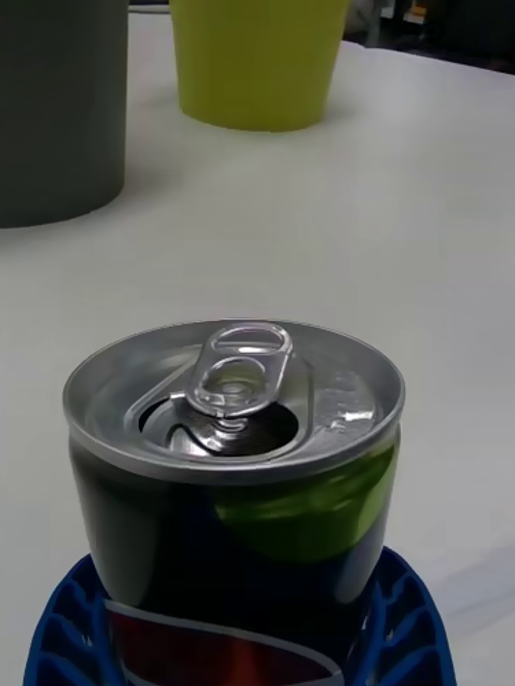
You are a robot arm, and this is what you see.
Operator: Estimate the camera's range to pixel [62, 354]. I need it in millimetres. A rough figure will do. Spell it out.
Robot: Two hundred fifty-eight millimetres
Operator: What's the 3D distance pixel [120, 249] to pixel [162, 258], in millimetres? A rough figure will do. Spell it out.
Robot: Thirty millimetres
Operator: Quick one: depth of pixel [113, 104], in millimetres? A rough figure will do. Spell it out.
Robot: Three hundred sixty-four millimetres
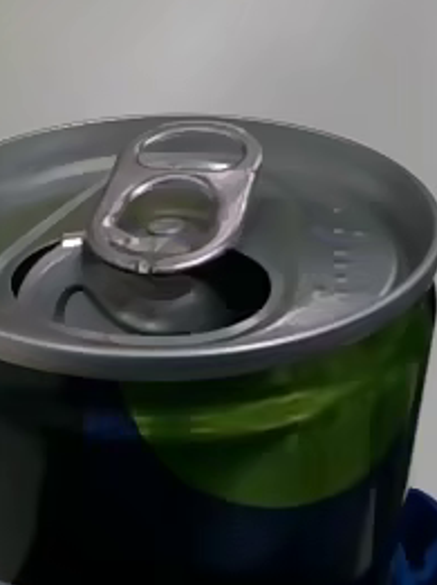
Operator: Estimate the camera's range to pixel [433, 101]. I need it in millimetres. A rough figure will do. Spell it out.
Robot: Five hundred fifty-four millimetres
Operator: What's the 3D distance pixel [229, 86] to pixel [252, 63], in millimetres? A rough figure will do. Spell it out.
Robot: Twenty-seven millimetres
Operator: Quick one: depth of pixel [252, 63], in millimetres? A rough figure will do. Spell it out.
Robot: Four hundred eighty-seven millimetres
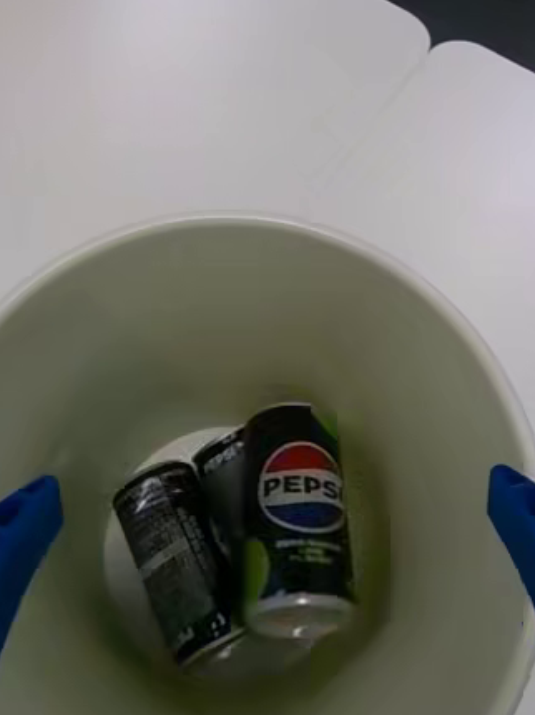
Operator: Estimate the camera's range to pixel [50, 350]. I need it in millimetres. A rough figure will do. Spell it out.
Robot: Two hundred fifty-six millimetres
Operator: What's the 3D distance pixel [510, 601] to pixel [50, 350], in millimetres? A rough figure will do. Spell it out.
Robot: One hundred eighty-six millimetres
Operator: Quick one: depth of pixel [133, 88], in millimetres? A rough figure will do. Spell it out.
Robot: Five hundred forty-seven millimetres
